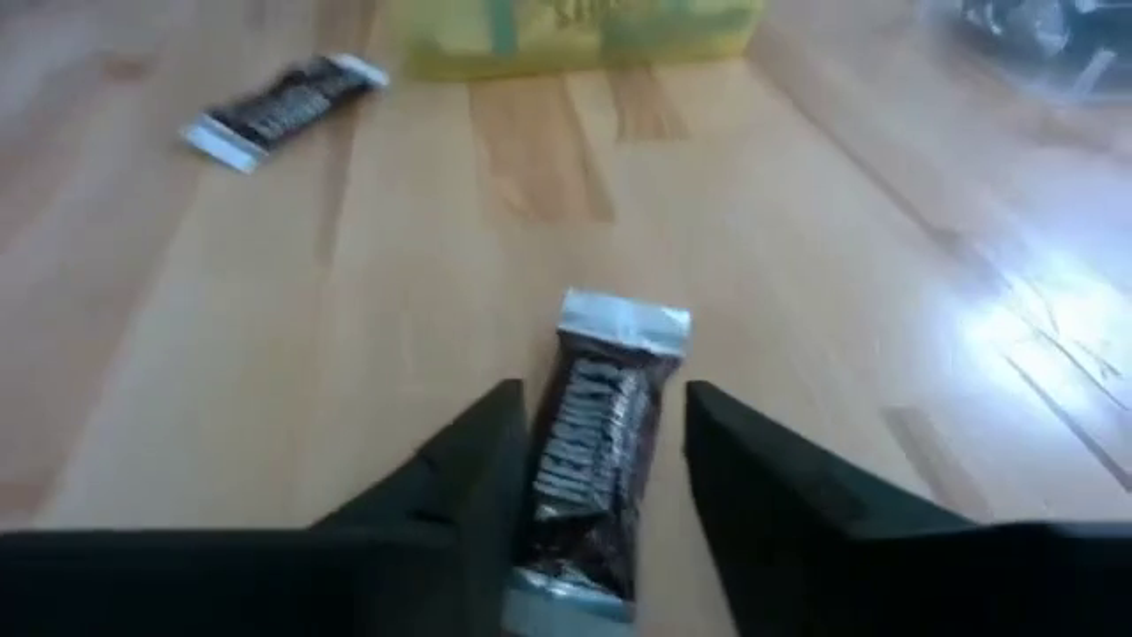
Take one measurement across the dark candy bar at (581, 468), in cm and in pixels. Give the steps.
Physical span ≈ 2.3 cm
Opposite edges: (533, 458), (644, 481)
Apparent span = sqrt((644 - 533)^2 + (481 - 458)^2) = 113 px
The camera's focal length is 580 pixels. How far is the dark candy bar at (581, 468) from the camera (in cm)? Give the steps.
Depth = focal length * physical span / apparent span = 580 * 2.3 / 113 = 11.8 cm
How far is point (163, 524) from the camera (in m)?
0.11
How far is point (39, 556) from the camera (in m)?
0.03
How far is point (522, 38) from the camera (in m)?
0.26
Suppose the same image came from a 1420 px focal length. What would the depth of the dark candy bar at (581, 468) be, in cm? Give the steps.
Depth = focal length * physical span / apparent span = 1420 * 2.3 / 113 = 28.9 cm
